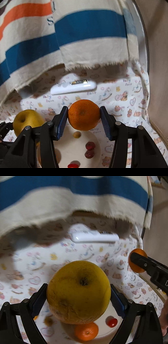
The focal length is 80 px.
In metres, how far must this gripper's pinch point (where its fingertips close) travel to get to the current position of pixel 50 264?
0.088

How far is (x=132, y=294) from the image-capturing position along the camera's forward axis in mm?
244

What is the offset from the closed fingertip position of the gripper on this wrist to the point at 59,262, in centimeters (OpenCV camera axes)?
(-4.9, -3.3, 5.6)

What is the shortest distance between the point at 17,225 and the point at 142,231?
465 millimetres

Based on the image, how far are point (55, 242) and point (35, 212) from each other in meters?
0.102

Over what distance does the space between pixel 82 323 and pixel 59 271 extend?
0.220 ft

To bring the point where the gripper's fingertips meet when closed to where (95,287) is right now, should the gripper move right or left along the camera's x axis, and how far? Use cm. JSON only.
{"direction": "right", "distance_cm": 2.3}

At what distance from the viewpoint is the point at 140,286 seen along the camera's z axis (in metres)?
0.279

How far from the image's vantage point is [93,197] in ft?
0.554

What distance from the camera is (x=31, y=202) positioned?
0.061m

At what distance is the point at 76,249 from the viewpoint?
0.621ft

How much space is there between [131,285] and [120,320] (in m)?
0.194

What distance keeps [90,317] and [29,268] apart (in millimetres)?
166

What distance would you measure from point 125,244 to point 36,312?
1.094 ft

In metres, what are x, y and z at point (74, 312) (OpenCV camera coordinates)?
(-0.008, 0.050, 0.064)

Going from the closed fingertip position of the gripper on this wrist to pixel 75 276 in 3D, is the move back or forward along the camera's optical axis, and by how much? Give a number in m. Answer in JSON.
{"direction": "back", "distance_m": 0.045}

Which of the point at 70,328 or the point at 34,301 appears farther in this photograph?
the point at 70,328

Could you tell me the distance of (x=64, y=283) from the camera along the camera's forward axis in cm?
7.6

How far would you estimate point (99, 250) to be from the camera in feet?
0.739

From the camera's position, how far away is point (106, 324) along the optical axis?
14.5 centimetres

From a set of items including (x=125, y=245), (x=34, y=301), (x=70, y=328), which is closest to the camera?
(x=34, y=301)

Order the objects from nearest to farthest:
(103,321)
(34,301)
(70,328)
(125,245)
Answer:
(34,301) < (70,328) < (103,321) < (125,245)

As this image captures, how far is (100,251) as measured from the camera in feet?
0.755

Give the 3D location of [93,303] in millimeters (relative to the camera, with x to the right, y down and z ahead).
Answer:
(10, 43, 70)

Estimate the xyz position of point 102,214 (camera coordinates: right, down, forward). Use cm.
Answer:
(4.8, -11.7, 17.7)

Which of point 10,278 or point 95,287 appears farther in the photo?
point 10,278

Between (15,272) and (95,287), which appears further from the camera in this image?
(15,272)
